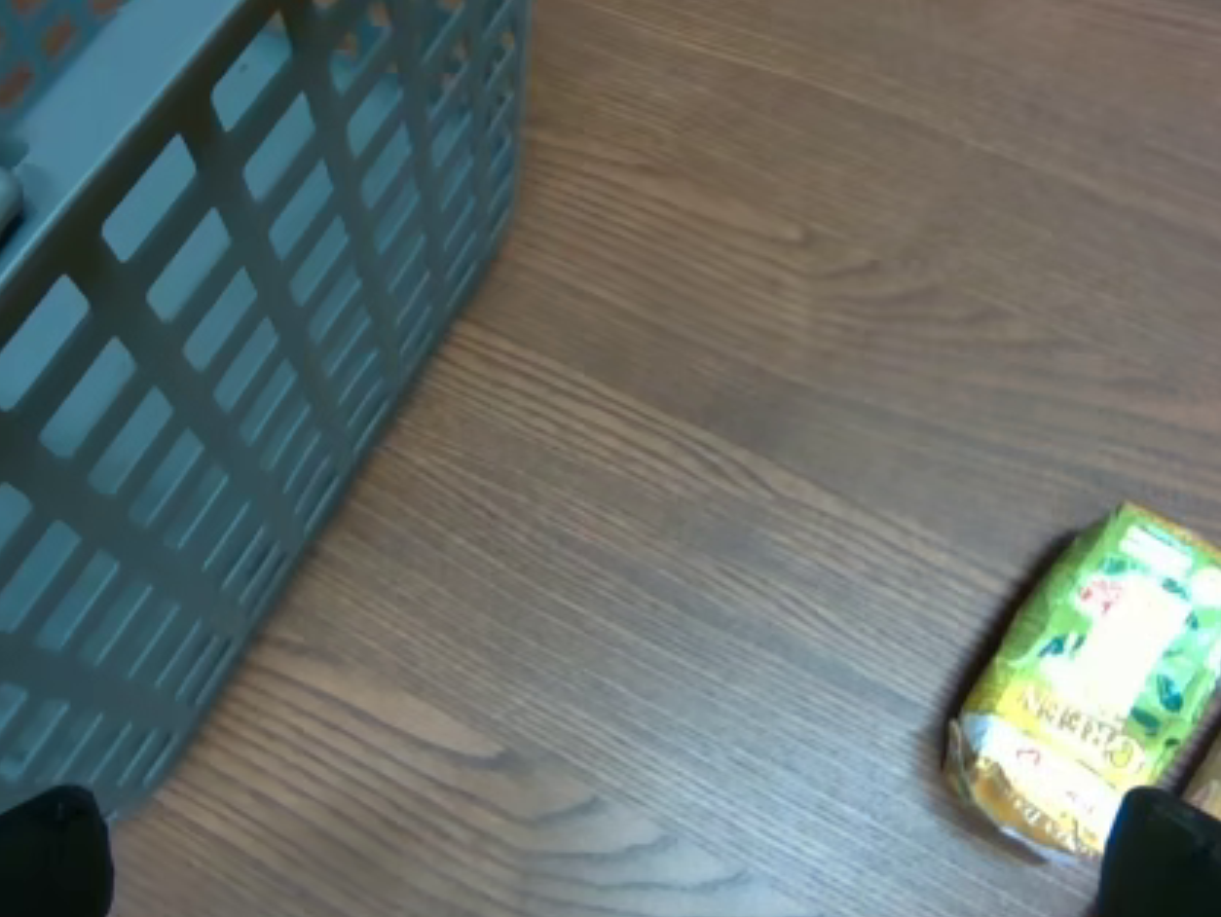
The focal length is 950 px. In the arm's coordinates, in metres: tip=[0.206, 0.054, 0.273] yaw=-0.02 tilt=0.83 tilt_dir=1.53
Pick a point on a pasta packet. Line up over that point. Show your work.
Pasta packet: pixel (1082, 714)
Spot straight below the gripper: (561, 870)
Error right in the picture ~ 0.188 m
Error up in the picture ~ 0.055 m
Picture right, in the arm's axes = (cos(yaw), sin(yaw)) = (cos(-0.02), sin(-0.02)) = (1.000, -0.020)
Picture up, in the arm's axes = (-sin(yaw), cos(yaw)) = (0.020, 1.000)
Move = error right * picture right + error up * picture up = 0.188 * (1.000, -0.020) + 0.055 * (0.020, 1.000) = (0.189, 0.051) m
Target = tip + move = (0.206, 0.054) + (0.189, 0.051) = (0.395, 0.105) m
Length of the move = sqrt(0.189**2 + 0.051**2) = 0.196 m
Lined up to begin with (within 0.02 m)? 0.196 >= 0.02, so no
